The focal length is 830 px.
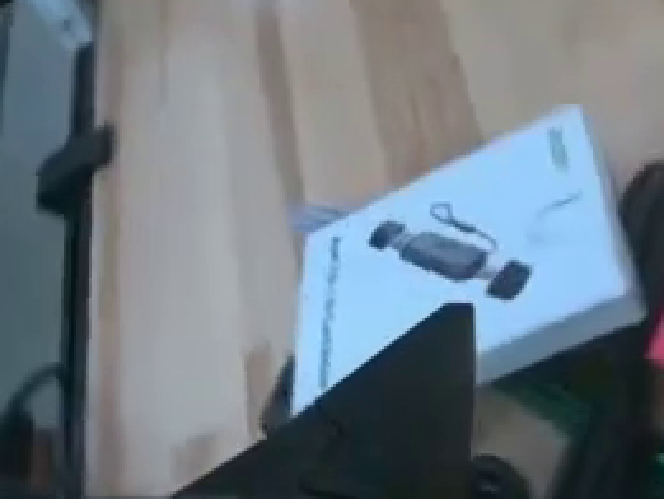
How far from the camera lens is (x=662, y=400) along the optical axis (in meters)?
0.23

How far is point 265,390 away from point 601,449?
0.17 metres

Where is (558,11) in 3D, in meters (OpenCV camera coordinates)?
(0.093, -0.099, 0.328)

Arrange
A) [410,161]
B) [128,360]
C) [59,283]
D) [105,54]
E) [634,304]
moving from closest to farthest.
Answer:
[634,304] < [410,161] < [128,360] < [59,283] < [105,54]

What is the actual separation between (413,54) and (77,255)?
22.1 centimetres

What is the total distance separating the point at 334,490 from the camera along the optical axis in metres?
0.06

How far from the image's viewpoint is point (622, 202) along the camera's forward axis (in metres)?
0.26

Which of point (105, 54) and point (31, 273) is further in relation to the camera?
point (105, 54)

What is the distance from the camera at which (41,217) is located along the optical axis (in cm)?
52.4

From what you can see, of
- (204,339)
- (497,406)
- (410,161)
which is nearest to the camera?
(497,406)

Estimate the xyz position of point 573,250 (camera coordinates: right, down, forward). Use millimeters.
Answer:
(71, 1, 236)

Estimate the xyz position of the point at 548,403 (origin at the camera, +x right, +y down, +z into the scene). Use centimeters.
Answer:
(6.9, 4.9, 25.9)

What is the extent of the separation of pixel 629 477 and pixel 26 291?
0.38 m

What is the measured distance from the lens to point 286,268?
378mm

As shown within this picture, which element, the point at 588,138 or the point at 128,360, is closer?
the point at 588,138

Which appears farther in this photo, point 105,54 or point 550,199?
point 105,54

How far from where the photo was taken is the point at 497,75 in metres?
0.34

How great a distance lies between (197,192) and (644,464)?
276 millimetres

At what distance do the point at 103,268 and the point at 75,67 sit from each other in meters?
0.17

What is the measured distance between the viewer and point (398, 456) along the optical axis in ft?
0.22

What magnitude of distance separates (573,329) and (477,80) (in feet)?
0.49

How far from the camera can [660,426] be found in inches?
9.12

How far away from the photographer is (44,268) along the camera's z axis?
0.50 m
